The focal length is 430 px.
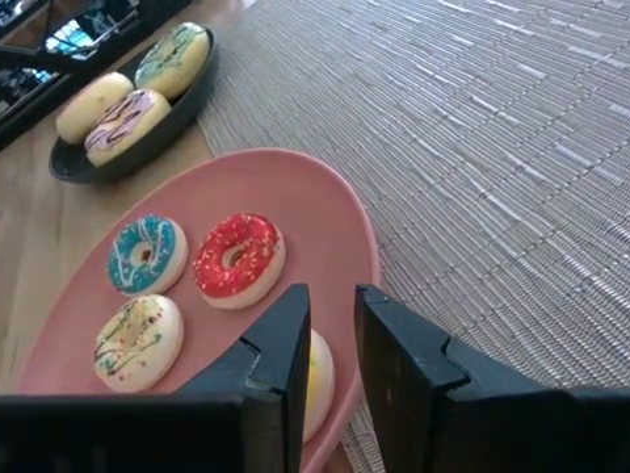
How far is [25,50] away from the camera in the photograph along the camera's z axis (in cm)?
54.0

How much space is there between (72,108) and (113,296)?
23.0 cm

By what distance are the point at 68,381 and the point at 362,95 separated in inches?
9.28

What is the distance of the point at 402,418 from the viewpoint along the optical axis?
0.247 ft

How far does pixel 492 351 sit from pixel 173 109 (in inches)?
11.12

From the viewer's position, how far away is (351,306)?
0.553 feet

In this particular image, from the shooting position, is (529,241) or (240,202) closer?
(529,241)

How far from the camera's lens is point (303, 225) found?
208 millimetres

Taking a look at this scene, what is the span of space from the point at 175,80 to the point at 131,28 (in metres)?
0.289

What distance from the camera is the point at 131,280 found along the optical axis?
0.749 ft

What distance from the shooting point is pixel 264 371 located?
2.48 inches

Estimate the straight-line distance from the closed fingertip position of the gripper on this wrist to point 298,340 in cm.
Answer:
3.6

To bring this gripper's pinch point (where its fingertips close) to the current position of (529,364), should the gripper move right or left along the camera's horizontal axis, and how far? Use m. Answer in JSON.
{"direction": "right", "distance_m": 0.064}

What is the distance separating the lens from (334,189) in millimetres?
193

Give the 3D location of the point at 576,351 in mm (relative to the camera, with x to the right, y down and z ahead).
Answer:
(82, 36, 137)

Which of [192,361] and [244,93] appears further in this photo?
[244,93]

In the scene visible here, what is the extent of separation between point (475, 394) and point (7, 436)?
0.171 feet

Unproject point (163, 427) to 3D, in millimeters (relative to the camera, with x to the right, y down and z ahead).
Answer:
(-12, 15, 33)

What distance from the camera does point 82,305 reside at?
0.825ft

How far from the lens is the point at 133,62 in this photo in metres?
0.451

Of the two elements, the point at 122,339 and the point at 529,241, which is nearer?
the point at 529,241

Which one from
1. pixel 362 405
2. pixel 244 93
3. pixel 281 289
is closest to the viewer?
pixel 362 405

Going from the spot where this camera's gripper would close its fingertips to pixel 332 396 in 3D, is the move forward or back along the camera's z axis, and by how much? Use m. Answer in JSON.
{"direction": "forward", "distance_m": 0.040}

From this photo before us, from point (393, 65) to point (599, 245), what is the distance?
0.563 ft

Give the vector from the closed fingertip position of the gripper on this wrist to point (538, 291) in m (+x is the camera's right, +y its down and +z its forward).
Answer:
(0.073, 0.001, 0.044)

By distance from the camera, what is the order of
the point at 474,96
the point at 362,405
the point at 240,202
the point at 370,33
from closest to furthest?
the point at 362,405 < the point at 474,96 < the point at 240,202 < the point at 370,33

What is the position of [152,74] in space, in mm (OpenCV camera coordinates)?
(-145, -144, 373)
